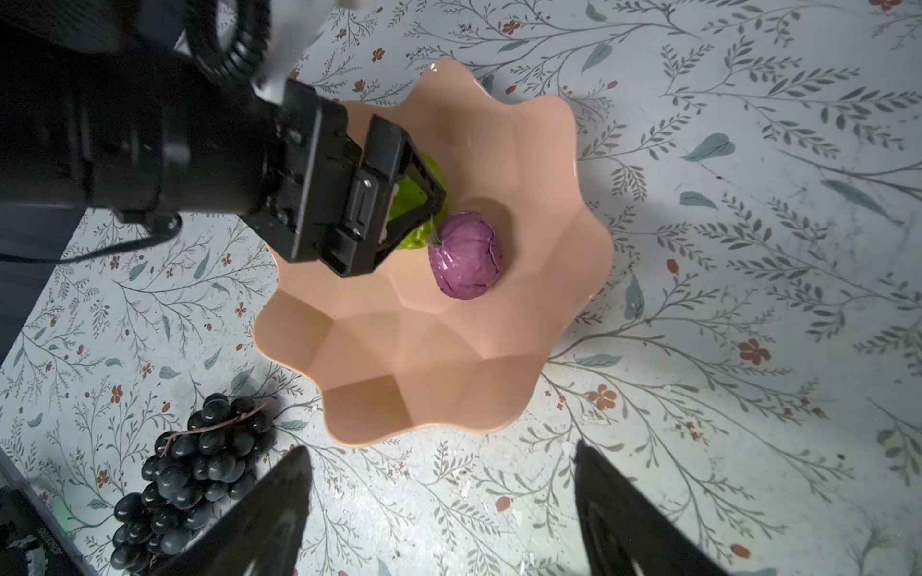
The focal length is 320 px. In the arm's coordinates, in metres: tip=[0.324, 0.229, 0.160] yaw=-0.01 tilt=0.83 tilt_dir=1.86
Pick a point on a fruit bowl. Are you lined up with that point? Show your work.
Fruit bowl: at (411, 358)
Where the gripper would land if lowered vertically: (487, 435)
Error right in the image ~ -0.064 m
Error up in the image ~ 0.042 m
Image right, in the arm's axes = (cos(yaw), sin(yaw)) = (cos(-0.01), sin(-0.01)) = (1.000, -0.010)
Image up, in the arm's axes = (-sin(yaw), cos(yaw)) = (0.010, 1.000)
Move = error right * image right + error up * image up = -0.064 * (1.000, -0.010) + 0.042 * (0.010, 1.000) = (-0.064, 0.043) m
Goal = tip + move = (0.324, 0.229) + (-0.064, 0.043) = (0.260, 0.272) m
Length of the move = sqrt((-0.064)**2 + 0.043**2) = 0.077 m
Lined up (within 0.02 m)? 0.077 >= 0.02, so no
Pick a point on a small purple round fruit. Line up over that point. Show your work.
Small purple round fruit: at (466, 258)
Where the gripper would land if lowered vertically: (487, 435)
Error right in the image ~ -0.012 m
Error up in the image ~ 0.096 m
Image right, in the arm's axes = (cos(yaw), sin(yaw)) = (cos(-0.01), sin(-0.01)) = (1.000, -0.010)
Image up, in the arm's axes = (-sin(yaw), cos(yaw)) = (0.010, 1.000)
Move = error right * image right + error up * image up = -0.012 * (1.000, -0.010) + 0.096 * (0.010, 1.000) = (-0.011, 0.096) m
Goal = tip + move = (0.324, 0.229) + (-0.011, 0.096) = (0.313, 0.325) m
Length of the move = sqrt((-0.011)**2 + 0.096**2) = 0.097 m
Lined up to begin with (within 0.02 m)? 0.097 >= 0.02, so no
